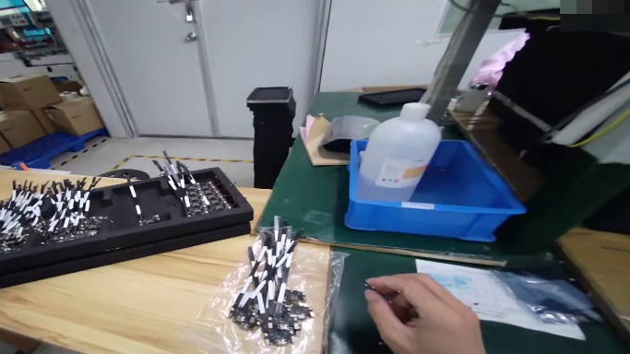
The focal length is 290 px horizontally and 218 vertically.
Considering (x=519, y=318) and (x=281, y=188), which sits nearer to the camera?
(x=519, y=318)

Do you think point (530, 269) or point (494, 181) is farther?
point (494, 181)

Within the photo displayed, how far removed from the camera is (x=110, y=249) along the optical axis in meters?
0.38

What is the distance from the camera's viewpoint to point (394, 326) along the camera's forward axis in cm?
28.6

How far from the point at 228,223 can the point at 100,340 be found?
0.913ft

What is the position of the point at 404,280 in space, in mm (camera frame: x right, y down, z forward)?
(84, 135, 312)

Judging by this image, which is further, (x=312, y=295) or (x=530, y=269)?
(x=530, y=269)

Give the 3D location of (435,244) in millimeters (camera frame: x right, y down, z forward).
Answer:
(172, 137, 506)

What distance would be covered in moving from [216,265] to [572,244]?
51.6 centimetres

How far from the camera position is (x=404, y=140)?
505 millimetres

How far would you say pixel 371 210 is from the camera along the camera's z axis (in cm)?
50.2

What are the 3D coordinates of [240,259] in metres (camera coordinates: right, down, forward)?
(-0.113, 0.171, 0.437)

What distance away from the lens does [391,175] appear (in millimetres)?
528

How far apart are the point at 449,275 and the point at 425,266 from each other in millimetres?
30

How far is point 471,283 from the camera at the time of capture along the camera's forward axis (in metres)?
0.46

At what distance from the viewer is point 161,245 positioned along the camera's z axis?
426mm

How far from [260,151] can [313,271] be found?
91.0cm

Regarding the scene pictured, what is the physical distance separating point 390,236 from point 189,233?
323mm

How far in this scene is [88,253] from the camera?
360 millimetres

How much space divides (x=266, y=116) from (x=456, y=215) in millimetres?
880

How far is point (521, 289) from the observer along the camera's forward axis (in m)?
0.46

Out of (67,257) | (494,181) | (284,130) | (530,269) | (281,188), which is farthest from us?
(284,130)

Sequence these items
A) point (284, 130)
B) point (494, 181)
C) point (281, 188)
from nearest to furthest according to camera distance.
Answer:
point (494, 181) < point (281, 188) < point (284, 130)
